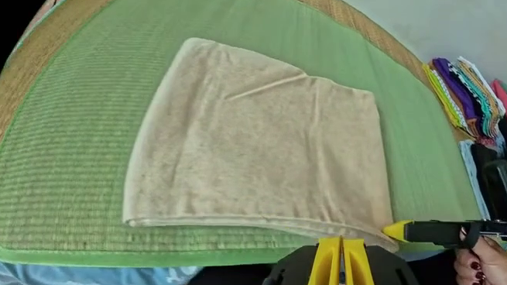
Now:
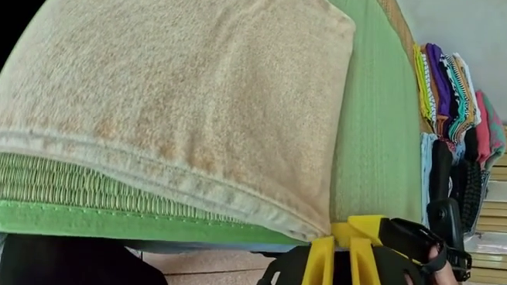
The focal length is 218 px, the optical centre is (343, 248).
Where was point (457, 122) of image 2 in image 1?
[485, 120]
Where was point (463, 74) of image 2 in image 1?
[473, 74]
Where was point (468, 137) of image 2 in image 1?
[503, 127]
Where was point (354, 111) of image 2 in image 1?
[397, 150]
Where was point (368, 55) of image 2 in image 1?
[390, 99]
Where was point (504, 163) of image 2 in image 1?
out of view
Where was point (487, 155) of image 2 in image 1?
out of view
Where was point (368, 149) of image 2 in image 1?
[417, 175]
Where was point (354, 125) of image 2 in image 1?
[400, 161]
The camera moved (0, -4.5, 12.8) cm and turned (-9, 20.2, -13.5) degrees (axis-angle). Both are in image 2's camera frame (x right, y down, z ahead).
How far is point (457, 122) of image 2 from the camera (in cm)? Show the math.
In image 1: (485, 120)
Lens distortion: too large to triangulate
Estimated depth ≈ 98.6 cm
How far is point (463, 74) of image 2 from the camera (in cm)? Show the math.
In image 1: (473, 74)
Lens distortion: too large to triangulate
Estimated depth ≈ 86.7 cm
